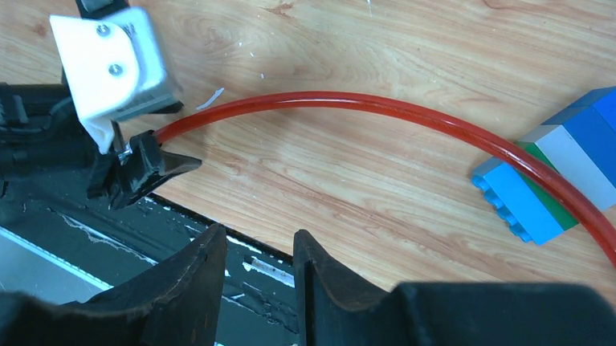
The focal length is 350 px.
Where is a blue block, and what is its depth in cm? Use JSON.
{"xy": [522, 210], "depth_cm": 24.2}
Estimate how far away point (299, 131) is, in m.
0.31
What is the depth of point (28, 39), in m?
0.37
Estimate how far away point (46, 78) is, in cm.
36.9
